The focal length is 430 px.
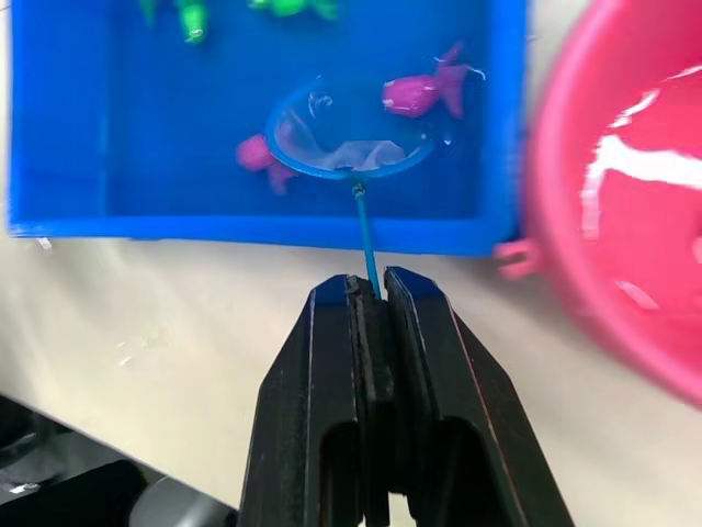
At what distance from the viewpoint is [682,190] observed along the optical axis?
0.497ft

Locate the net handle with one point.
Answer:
[364, 236]

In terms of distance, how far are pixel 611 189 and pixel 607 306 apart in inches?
2.77

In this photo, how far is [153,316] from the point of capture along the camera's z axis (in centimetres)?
29.4

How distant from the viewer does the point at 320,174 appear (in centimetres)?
15.7

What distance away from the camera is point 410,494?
6.5cm

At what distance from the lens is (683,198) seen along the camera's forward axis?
5.96 inches

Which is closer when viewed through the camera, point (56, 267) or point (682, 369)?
point (682, 369)

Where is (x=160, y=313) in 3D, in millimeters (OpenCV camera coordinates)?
(-130, 36, 289)

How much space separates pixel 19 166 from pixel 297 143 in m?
0.161

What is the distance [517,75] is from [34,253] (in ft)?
1.322

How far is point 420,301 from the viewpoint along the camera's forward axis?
72 millimetres

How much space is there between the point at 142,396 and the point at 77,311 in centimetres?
9.6

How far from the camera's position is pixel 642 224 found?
156 millimetres

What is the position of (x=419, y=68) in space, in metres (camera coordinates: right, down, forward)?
(0.028, -0.080, 0.178)

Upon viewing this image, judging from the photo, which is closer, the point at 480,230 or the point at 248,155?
the point at 480,230

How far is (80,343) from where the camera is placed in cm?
33.8

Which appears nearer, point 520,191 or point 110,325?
point 520,191
